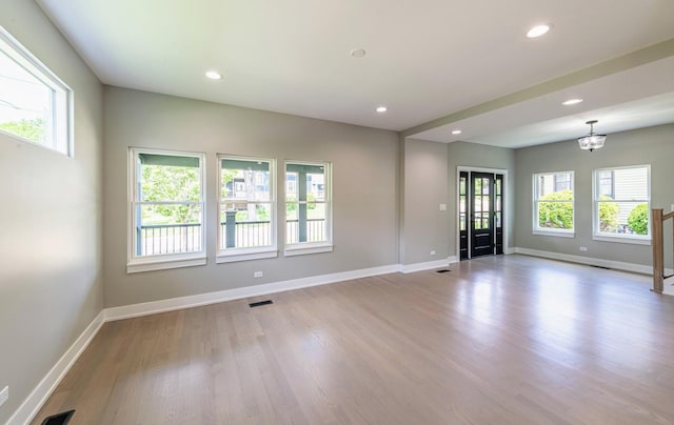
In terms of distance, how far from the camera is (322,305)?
12.2 ft

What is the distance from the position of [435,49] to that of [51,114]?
10.9 ft

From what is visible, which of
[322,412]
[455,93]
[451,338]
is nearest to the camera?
[322,412]

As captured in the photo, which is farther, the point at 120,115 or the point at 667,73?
the point at 120,115

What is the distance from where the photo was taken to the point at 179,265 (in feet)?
11.8

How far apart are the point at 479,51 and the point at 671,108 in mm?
4135

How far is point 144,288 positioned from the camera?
3.42 metres

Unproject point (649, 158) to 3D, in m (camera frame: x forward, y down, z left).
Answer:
(5.20, -1.04, -5.97)

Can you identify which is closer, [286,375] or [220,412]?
[220,412]

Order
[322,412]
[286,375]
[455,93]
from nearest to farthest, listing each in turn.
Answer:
[322,412], [286,375], [455,93]

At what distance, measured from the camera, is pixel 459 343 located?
8.86ft

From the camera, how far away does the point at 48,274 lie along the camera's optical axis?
2.07 meters

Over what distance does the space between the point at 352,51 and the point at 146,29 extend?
5.64 ft

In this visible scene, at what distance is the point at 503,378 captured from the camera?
216cm

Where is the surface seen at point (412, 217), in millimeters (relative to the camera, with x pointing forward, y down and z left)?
(5465, 95, -1513)

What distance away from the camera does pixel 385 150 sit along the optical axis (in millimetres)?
5305

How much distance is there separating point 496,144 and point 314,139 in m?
4.96

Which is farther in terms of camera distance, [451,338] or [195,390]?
[451,338]

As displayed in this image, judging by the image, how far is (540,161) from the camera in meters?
6.89

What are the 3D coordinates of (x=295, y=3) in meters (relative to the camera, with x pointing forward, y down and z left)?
(1.93, -1.48, 0.30)

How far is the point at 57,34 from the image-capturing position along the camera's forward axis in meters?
2.20

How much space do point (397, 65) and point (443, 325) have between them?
2868 mm

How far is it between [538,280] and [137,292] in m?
6.23
